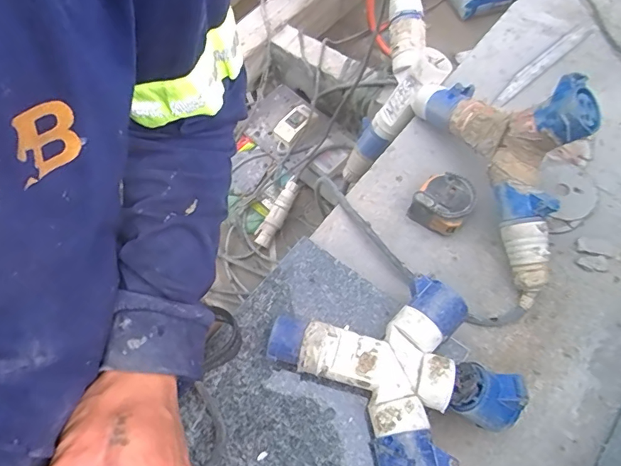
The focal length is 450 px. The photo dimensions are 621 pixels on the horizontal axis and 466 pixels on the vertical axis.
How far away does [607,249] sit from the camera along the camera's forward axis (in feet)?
1.75

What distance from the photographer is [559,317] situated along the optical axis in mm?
508

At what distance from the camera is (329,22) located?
1760 mm

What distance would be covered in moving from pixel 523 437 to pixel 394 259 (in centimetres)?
22.3

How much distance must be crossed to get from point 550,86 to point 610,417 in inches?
16.79

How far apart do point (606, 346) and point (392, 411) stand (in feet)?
0.88

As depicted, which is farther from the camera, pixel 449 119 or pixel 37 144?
pixel 449 119

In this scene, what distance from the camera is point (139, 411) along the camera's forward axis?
274 mm

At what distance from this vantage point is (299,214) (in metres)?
1.39

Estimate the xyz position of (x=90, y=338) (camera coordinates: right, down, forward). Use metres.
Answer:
(-0.132, 0.063, 0.273)

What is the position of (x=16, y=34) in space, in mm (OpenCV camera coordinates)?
(-105, -71, 162)

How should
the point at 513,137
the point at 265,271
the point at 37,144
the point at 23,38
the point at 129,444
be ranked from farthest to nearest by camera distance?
the point at 265,271
the point at 513,137
the point at 129,444
the point at 37,144
the point at 23,38

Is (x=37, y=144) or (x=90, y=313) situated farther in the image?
(x=90, y=313)

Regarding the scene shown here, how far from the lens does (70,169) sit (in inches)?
8.20

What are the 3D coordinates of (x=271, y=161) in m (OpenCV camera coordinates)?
(-0.123, -0.227, 1.434)

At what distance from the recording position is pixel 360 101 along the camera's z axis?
136.1 cm

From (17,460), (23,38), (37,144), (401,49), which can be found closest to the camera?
(23,38)

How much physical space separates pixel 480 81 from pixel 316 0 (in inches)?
38.31

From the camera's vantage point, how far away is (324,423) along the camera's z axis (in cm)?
43.9

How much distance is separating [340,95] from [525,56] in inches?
29.86

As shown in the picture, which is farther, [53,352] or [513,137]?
[513,137]

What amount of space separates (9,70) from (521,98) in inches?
25.83

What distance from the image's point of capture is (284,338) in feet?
1.42
